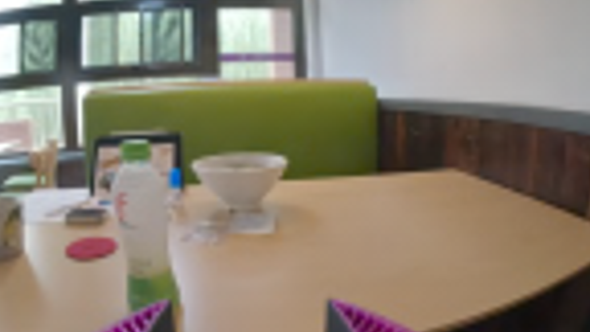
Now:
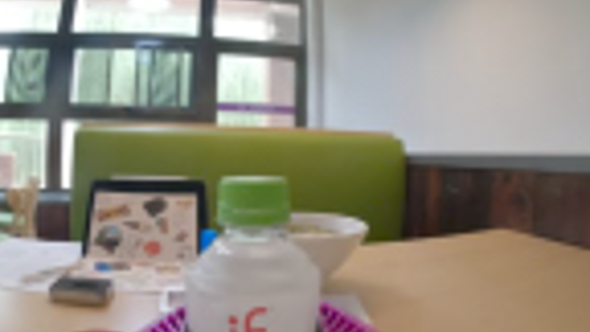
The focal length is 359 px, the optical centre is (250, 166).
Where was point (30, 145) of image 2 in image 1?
[47, 109]
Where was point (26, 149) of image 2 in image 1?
[43, 113]
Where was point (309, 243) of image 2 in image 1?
[233, 175]
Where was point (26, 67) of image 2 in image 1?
[37, 38]
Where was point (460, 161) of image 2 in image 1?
[421, 107]
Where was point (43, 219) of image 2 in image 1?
[63, 175]
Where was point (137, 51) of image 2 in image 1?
[140, 13]
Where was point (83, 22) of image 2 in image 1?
out of view
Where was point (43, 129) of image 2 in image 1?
[57, 93]
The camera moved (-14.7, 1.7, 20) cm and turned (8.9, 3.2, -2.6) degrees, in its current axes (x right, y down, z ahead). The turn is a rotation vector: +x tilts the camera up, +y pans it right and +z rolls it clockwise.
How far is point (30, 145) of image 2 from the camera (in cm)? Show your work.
In image 1: (47, 109)
Lens distortion: too large to triangulate
Estimated depth: about 279.1 cm
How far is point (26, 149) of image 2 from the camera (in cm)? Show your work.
In image 1: (43, 113)
Lens distortion: too large to triangulate
Estimated depth: about 278.3 cm
